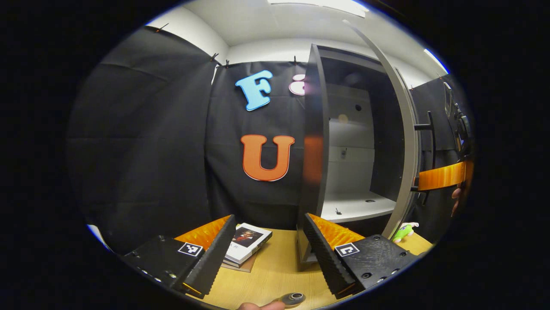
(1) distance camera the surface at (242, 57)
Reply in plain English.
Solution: The surface at (242, 57) sits 0.887 metres from the camera.
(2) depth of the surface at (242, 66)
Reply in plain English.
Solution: The surface at (242, 66) lies at roughly 0.845 metres from the camera.
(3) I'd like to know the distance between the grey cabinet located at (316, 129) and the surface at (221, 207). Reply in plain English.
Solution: The grey cabinet located at (316, 129) and the surface at (221, 207) are 0.776 metres apart.
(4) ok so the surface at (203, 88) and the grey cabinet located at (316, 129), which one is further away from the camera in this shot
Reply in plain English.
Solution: Of the two, the surface at (203, 88) and the grey cabinet located at (316, 129), the farther is the surface at (203, 88).
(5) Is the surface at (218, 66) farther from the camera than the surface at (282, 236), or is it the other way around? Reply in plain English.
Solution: Seen from the camera, of the surface at (218, 66) and the surface at (282, 236) the further one is the surface at (218, 66).
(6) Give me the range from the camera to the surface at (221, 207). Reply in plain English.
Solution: The camera sees the surface at (221, 207) at a depth of 0.791 metres.
